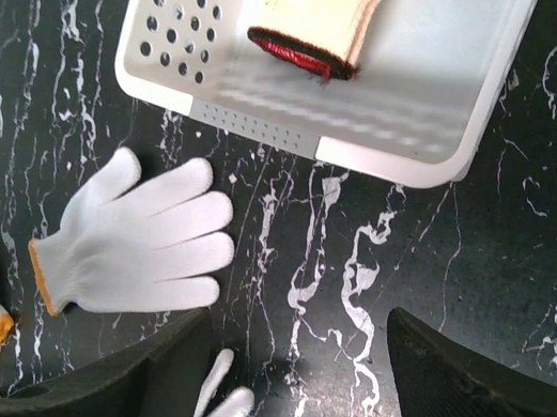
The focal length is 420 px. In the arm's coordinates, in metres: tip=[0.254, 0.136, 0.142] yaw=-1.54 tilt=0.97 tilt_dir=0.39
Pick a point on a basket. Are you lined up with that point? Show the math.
Basket: at (404, 123)
Going straight down, the gripper lands at: (394, 296)
Offset right in the picture ≈ 0.008 m
Offset up in the picture ≈ 0.106 m
Picture right, in the arm's axes = (cos(yaw), sin(yaw)) = (cos(-1.54), sin(-1.54)) = (0.031, -1.000)
Picture up, in the arm's axes = (-sin(yaw), cos(yaw)) = (1.000, 0.031)
Move = offset right * picture right + offset up * picture up = 0.008 * (0.031, -1.000) + 0.106 * (1.000, 0.031) = (0.106, -0.005) m
Target = tip + move = (0.254, 0.136) + (0.106, -0.005) = (0.360, 0.131) m
Distance to move = sqrt(0.106^2 + (-0.005)^2) = 0.106 m
Lined up (within 0.02 m)? 0.106 >= 0.02, so no
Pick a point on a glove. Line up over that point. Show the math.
Glove: at (130, 251)
Going straight down, the gripper lands at: (394, 296)
Offset right in the picture ≈ -0.219 m
Offset up in the picture ≈ 0.031 m
Picture right, in the arm's axes = (cos(yaw), sin(yaw)) = (cos(-1.54), sin(-1.54)) = (0.031, -1.000)
Picture up, in the arm's axes = (-sin(yaw), cos(yaw)) = (1.000, 0.031)
Move = offset right * picture right + offset up * picture up = -0.219 * (0.031, -1.000) + 0.031 * (1.000, 0.031) = (0.024, 0.220) m
Target = tip + move = (0.254, 0.136) + (0.024, 0.220) = (0.278, 0.356) m
Distance to move = sqrt(0.024^2 + 0.220^2) = 0.221 m
Lined up before moving (within 0.02 m)? 0.221 >= 0.02, so no
